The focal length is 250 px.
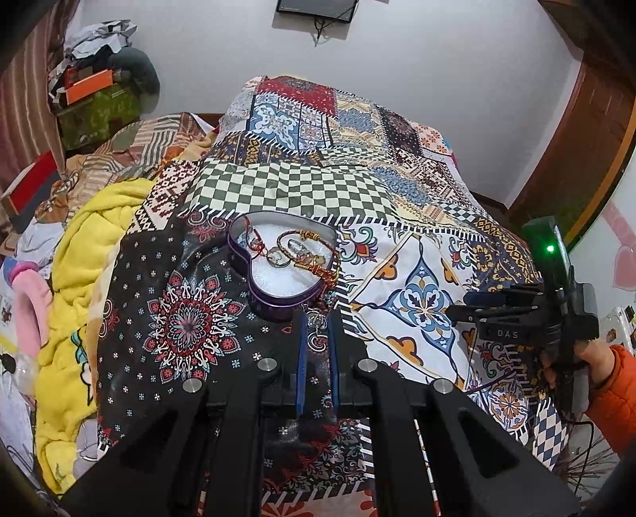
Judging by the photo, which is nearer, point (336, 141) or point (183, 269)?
point (183, 269)

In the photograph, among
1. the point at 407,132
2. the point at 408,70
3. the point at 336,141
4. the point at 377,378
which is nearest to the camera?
the point at 377,378

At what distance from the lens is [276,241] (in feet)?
0.724

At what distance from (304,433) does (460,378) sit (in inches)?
6.03

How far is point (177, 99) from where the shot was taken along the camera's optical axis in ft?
3.654

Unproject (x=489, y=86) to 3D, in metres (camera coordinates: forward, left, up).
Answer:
(1.056, -1.175, 1.170)

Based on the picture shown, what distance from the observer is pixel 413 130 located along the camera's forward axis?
2.312ft

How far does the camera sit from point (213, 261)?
0.216 metres

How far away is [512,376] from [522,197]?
223.4cm

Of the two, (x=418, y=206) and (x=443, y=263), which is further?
(x=418, y=206)

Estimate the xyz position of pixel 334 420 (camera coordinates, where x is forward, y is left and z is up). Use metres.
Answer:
(0.139, -0.010, -0.112)

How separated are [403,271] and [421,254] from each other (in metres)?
0.032

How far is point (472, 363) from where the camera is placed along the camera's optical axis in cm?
19.8

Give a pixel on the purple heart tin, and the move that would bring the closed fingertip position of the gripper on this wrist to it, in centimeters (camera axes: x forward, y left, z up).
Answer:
(274, 306), offset (4.9, 3.3, -0.3)

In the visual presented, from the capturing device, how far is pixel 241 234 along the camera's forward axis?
21.3 cm

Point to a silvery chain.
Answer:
(316, 324)

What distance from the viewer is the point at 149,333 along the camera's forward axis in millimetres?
176

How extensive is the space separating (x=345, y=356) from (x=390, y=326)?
14.5 cm

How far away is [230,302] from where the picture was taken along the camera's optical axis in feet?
0.648
